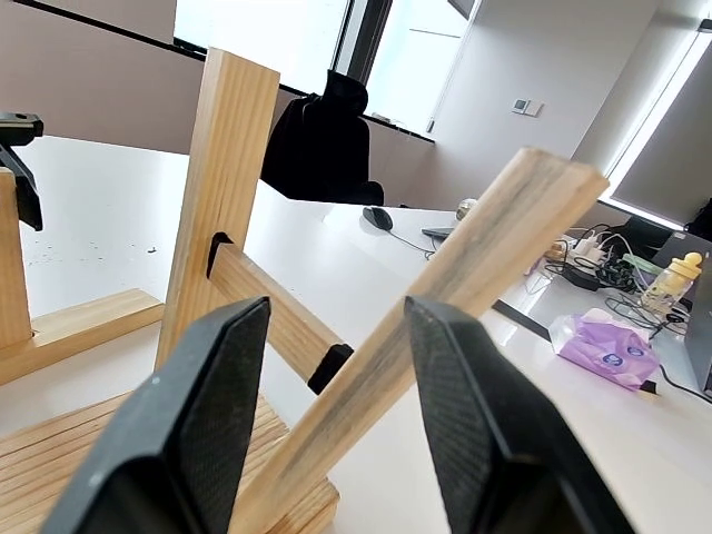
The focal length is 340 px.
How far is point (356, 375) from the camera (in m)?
0.124
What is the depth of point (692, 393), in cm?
56.8
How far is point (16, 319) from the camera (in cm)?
23.2
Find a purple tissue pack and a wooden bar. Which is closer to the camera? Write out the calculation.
Purple tissue pack: at (609, 347), depth ≈ 50.4 cm
Wooden bar: at (542, 191), depth ≈ 8.8 cm
Comparison: 8.8 < 50.4
Closer: wooden bar
